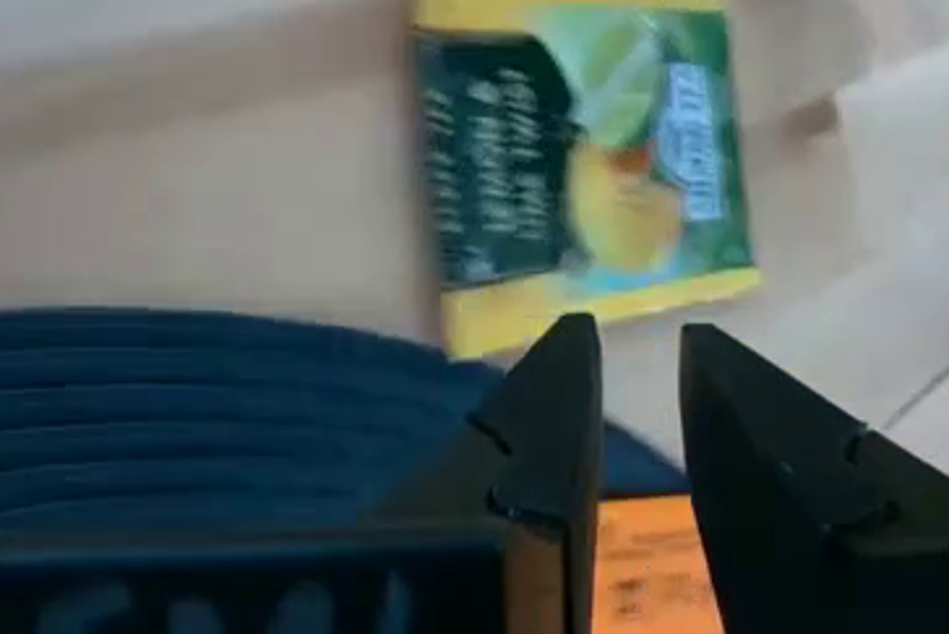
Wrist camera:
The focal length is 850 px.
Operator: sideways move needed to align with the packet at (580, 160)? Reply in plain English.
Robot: The side offset from the fingertips to the packet at (580, 160) works out to 0.9 cm left.
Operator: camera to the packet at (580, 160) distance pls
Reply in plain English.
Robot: The estimated depth of the packet at (580, 160) from the camera is 15.8 cm.
